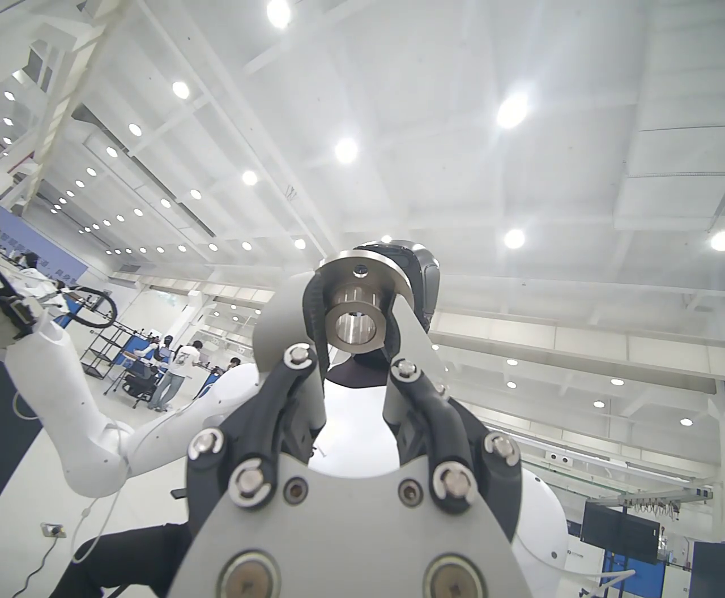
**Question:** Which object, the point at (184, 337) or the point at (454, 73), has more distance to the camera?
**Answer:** The point at (184, 337).

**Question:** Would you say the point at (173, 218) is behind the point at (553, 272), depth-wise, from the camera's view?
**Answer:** Yes.

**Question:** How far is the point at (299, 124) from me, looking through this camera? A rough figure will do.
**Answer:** 3.5 m.

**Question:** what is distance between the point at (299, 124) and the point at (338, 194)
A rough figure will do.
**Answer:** 1.1 m.

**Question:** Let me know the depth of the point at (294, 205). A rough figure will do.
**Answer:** 4.4 m.

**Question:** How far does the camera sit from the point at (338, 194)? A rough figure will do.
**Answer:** 4.1 m.

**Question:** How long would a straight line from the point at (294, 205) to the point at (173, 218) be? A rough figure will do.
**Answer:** 3.5 m.

